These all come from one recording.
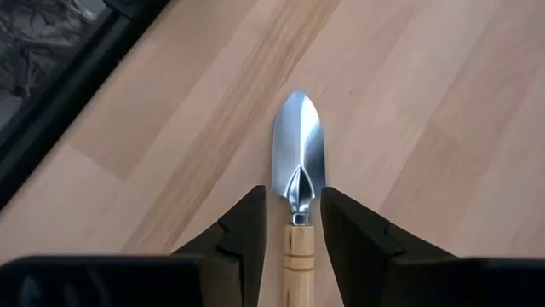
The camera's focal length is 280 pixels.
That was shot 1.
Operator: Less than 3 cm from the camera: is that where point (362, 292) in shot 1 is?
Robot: nope
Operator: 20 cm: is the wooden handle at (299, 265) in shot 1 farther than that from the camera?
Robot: nope
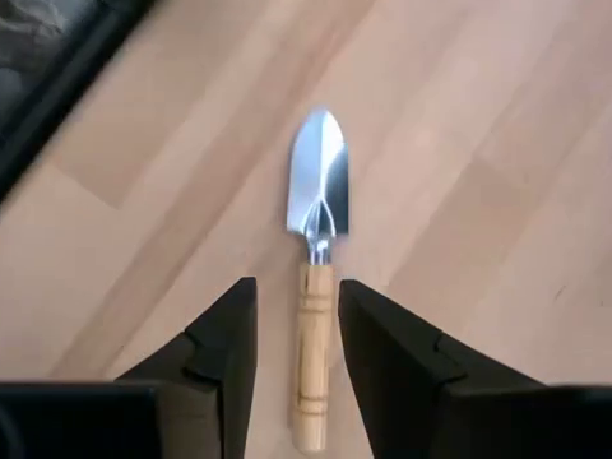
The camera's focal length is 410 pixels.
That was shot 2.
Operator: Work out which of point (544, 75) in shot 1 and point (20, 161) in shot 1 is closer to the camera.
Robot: Point (20, 161) in shot 1 sits closer.
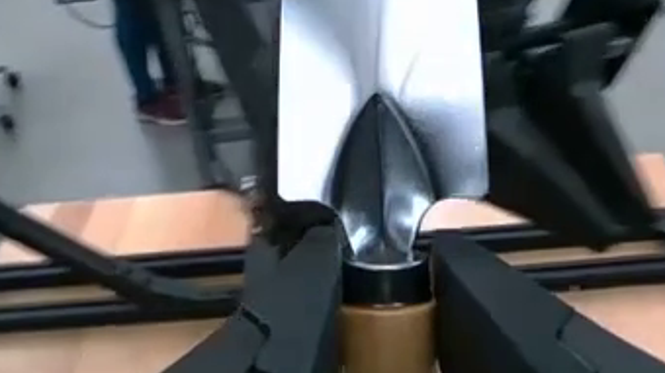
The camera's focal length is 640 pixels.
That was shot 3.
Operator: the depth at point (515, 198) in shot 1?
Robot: The camera is 17.7 cm from point (515, 198) in shot 1.
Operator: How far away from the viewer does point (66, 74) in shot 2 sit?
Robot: I'd estimate 20.6 cm.
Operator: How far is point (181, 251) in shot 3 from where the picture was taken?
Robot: That's 63.6 cm.
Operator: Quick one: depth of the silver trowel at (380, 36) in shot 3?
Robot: Somewhere near 10.2 cm.
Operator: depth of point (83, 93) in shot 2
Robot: I'd say 20.9 cm.
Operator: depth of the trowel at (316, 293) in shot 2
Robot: 22.0 cm.
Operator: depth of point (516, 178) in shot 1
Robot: It's about 17.9 cm away.
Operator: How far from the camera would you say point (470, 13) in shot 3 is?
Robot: Roughly 10.2 cm from the viewpoint.
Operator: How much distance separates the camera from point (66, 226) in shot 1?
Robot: About 16.0 cm.
